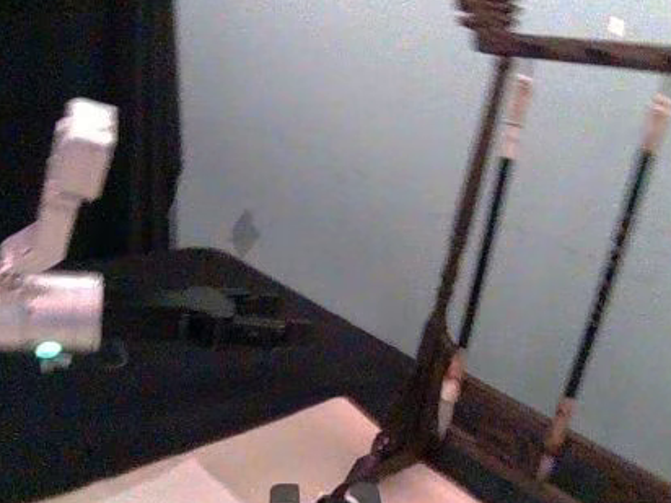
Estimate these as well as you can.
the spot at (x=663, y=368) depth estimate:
53.6 centimeters
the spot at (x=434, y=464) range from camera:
54.2 centimeters
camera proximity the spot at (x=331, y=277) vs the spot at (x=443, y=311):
the spot at (x=443, y=311)
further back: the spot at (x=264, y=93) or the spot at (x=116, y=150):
the spot at (x=116, y=150)
